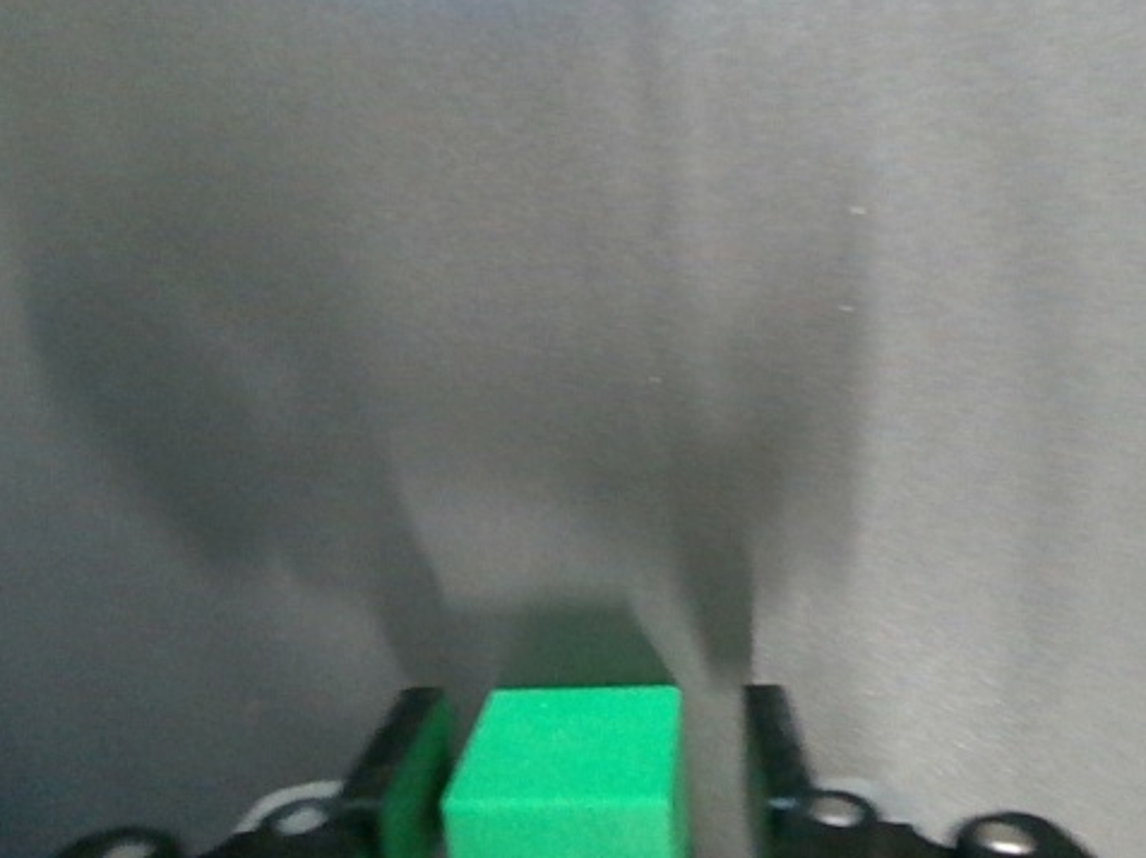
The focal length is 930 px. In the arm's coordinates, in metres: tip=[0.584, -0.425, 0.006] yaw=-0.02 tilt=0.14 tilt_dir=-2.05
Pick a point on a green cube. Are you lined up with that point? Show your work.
Green cube: pixel (563, 799)
Going straight down, the gripper lands at: (595, 775)
Offset right in the picture: about 0.000 m
Offset up in the picture: about 0.016 m (measured parallel to the ground, though from here the point appears below the landing spot)
Picture right, in the arm's axes = (cos(yaw), sin(yaw)) = (cos(-0.02), sin(-0.02)) = (1.000, -0.020)
Picture up, in the arm's axes = (-sin(yaw), cos(yaw)) = (0.020, 1.000)
Move = offset right * picture right + offset up * picture up = 0.000 * (1.000, -0.020) + 0.016 * (0.020, 1.000) = (0.000, 0.016) m
New position = tip + move = (0.584, -0.425) + (0.000, 0.016) = (0.584, -0.409) m
Distance to move = sqrt(0.000^2 + 0.016^2) = 0.016 m
Lined up (within 0.02 m)? 0.016 < 0.02, so yes
